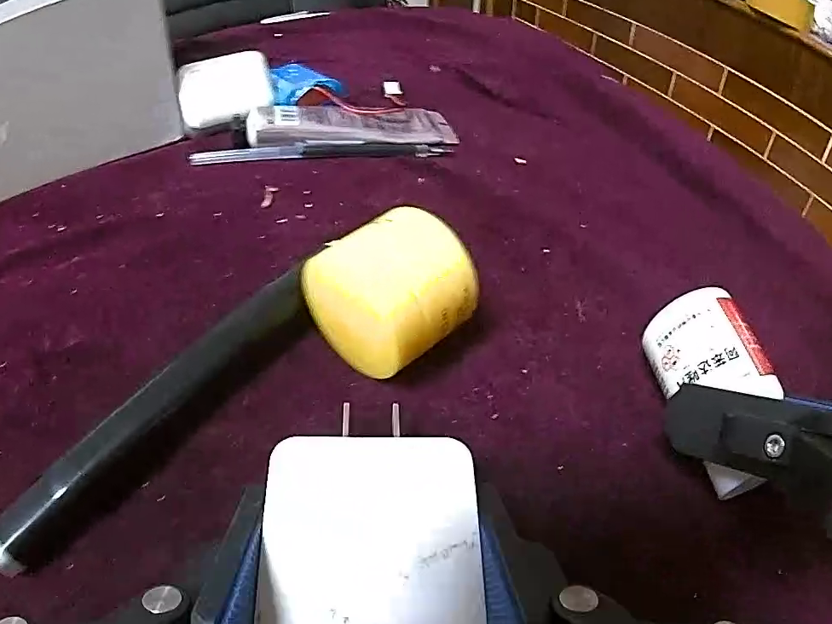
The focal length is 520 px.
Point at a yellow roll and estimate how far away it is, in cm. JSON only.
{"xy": [390, 300], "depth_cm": 12.8}
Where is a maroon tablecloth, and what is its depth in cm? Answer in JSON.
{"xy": [577, 236], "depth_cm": 19.8}
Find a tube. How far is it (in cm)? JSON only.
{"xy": [347, 125], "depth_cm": 23.4}
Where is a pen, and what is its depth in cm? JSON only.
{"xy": [313, 153], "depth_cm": 23.1}
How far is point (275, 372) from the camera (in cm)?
15.4
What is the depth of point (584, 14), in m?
0.764
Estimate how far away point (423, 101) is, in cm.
27.3
